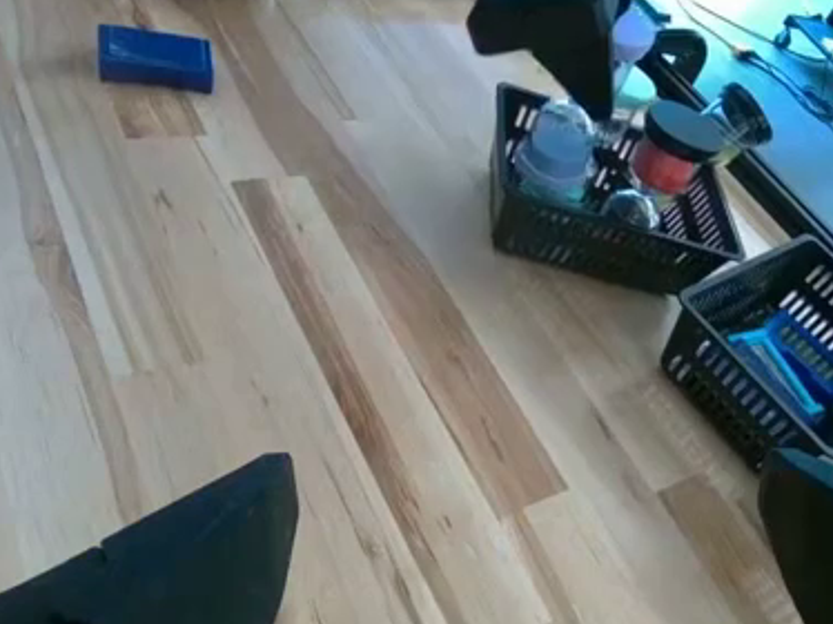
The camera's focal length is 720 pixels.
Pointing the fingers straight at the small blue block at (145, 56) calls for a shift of 20.3 cm left and 7.0 cm up.
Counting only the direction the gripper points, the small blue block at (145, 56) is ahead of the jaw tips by 35.0 cm.
